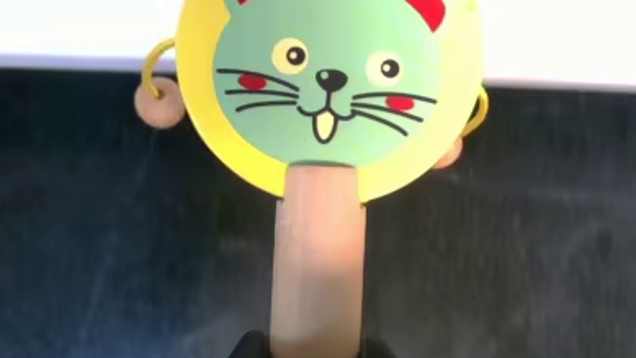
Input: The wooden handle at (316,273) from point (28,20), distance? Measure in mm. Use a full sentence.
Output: The direct distance between the wooden handle at (316,273) and point (28,20) works out to 134 millimetres.
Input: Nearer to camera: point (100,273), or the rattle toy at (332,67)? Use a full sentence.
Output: Of the two, point (100,273) and the rattle toy at (332,67), the one nearest the camera is the rattle toy at (332,67).
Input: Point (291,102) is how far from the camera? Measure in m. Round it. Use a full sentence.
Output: From the lens, point (291,102) is about 0.09 metres away.
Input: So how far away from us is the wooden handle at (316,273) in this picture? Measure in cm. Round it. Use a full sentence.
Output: In this image, the depth of the wooden handle at (316,273) is roughly 9 centimetres.
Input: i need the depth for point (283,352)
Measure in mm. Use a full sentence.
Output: Point (283,352) lies at roughly 85 millimetres from the camera.
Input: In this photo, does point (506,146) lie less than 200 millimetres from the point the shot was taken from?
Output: no
